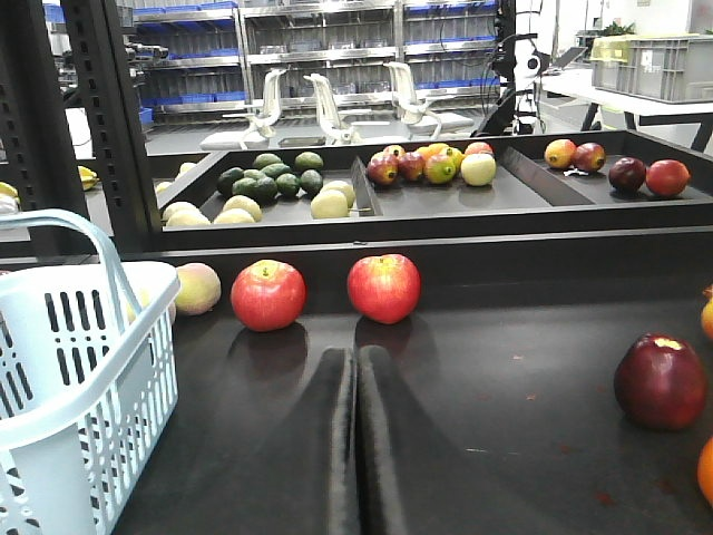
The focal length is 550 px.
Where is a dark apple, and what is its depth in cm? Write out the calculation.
Position in the image: (660, 382)
Edge pixels: (657, 429), (663, 335)
Span in pixels = sqrt((663 - 657)^2 + (429 - 335)^2) = 94 px
Actual span ≈ 8.4 cm
Distance = focal length * actual span / span in pixels = 550 * 8.4 / 94 = 49.1 cm
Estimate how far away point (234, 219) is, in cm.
99.2
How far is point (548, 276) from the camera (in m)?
0.83
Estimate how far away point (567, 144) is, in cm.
141.9
